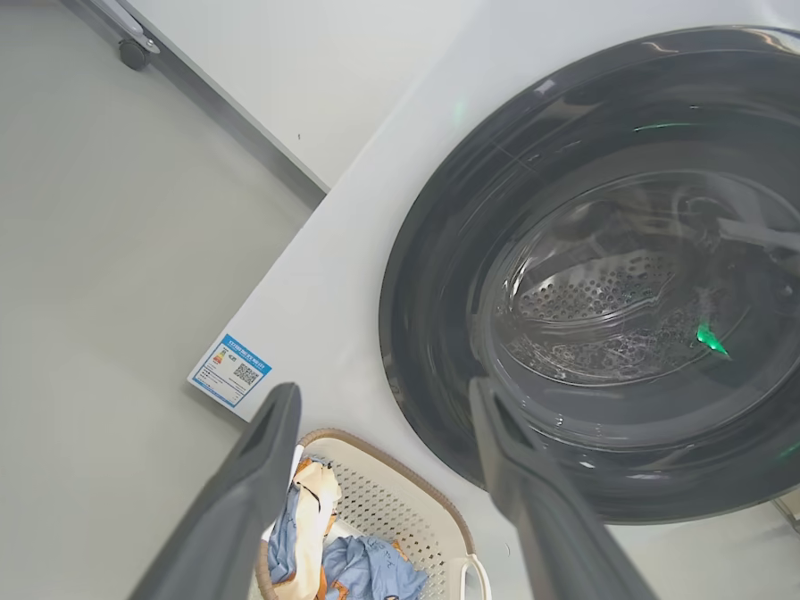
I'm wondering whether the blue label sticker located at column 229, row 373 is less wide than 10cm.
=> Yes.
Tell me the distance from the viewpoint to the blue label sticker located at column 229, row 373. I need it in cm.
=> 53.3cm.
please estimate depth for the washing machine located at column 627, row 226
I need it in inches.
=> 15.6in.
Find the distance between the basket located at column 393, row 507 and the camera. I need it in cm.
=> 59.3cm.
